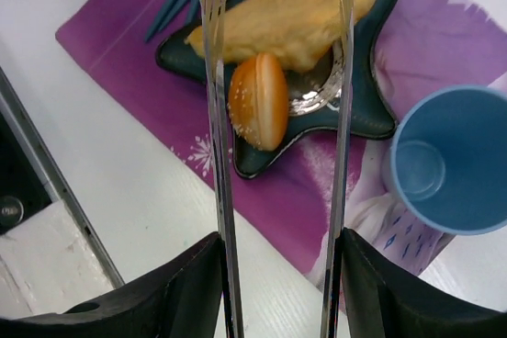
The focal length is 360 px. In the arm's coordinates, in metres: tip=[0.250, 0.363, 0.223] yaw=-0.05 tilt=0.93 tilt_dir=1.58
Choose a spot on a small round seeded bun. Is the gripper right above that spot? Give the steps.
Small round seeded bun: pixel (259, 100)
Where the gripper would land: (306, 221)
Offset right in the image ≈ -0.030 m
Offset up in the image ≈ 0.090 m
Image right, in the arm's axes = (cos(yaw), sin(yaw)) = (cos(-0.05), sin(-0.05)) = (0.999, -0.050)
Image up, in the arm's axes = (-sin(yaw), cos(yaw)) = (0.050, 0.999)
Move = offset right × image right + offset up × image up = -0.030 × (0.999, -0.050) + 0.090 × (0.050, 0.999) = (-0.025, 0.091) m
Target = tip + move = (0.250, 0.363) + (-0.025, 0.091) = (0.225, 0.454) m
Distance to move = √((-0.025)² + 0.091²) = 0.094 m
Lined up (within 0.02 m)? 0.094 ≥ 0.02, so no
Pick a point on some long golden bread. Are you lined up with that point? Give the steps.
Long golden bread: pixel (285, 22)
Where the gripper would land: (306, 221)
Offset right in the image ≈ -0.012 m
Offset up in the image ≈ 0.157 m
Image right, in the arm's axes = (cos(yaw), sin(yaw)) = (cos(-0.05), sin(-0.05)) = (0.999, -0.050)
Image up, in the arm's axes = (-sin(yaw), cos(yaw)) = (0.050, 0.999)
Move = offset right × image right + offset up × image up = -0.012 × (0.999, -0.050) + 0.157 × (0.050, 0.999) = (-0.004, 0.157) m
Target = tip + move = (0.250, 0.363) + (-0.004, 0.157) = (0.246, 0.520) m
Distance to move = √((-0.004)² + 0.157²) = 0.157 m
Lined up (within 0.02 m)? 0.157 ≥ 0.02, so no
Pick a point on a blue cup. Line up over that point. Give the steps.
Blue cup: pixel (467, 161)
Where the gripper would land: (306, 221)
Offset right in the image ≈ 0.130 m
Offset up in the image ≈ 0.048 m
Image right, in the arm's axes = (cos(yaw), sin(yaw)) = (cos(-0.05), sin(-0.05)) = (0.999, -0.050)
Image up, in the arm's axes = (-sin(yaw), cos(yaw)) = (0.050, 0.999)
Move = offset right × image right + offset up × image up = 0.130 × (0.999, -0.050) + 0.048 × (0.050, 0.999) = (0.132, 0.041) m
Target = tip + move = (0.250, 0.363) + (0.132, 0.041) = (0.382, 0.404) m
Distance to move = √(0.132² + 0.041²) = 0.138 m
Already lined up (within 0.02 m)? 0.138 ≥ 0.02, so no
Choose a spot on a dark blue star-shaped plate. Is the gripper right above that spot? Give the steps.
Dark blue star-shaped plate: pixel (372, 118)
Where the gripper would land: (306, 221)
Offset right in the image ≈ 0.058 m
Offset up in the image ≈ 0.086 m
Image right, in the arm's axes = (cos(yaw), sin(yaw)) = (cos(-0.05), sin(-0.05)) = (0.999, -0.050)
Image up, in the arm's axes = (-sin(yaw), cos(yaw)) = (0.050, 0.999)
Move = offset right × image right + offset up × image up = 0.058 × (0.999, -0.050) + 0.086 × (0.050, 0.999) = (0.062, 0.083) m
Target = tip + move = (0.250, 0.363) + (0.062, 0.083) = (0.312, 0.446) m
Distance to move = √(0.062² + 0.083²) = 0.104 m
Lined up (within 0.02 m)? 0.104 ≥ 0.02, so no
